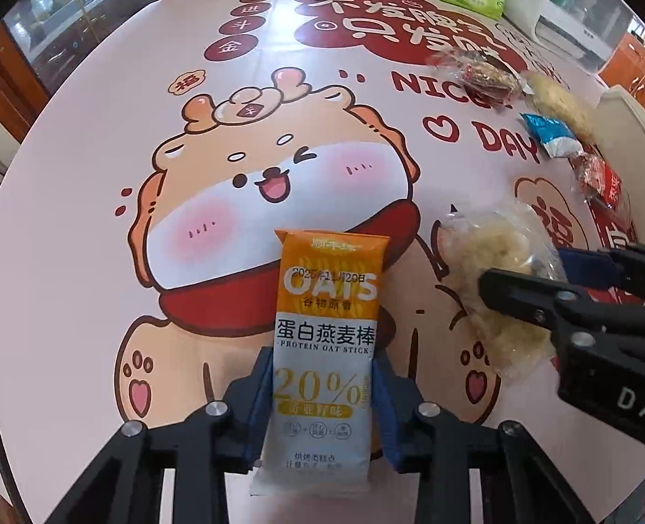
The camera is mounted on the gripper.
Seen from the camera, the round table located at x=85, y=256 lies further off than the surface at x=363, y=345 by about 3.0 centimetres.
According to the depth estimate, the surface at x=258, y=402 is 8.3 centimetres from the camera.
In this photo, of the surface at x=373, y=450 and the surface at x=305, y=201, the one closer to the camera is the surface at x=373, y=450.
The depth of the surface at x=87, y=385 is 11.2 centimetres.
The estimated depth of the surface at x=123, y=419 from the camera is 10.8 centimetres.
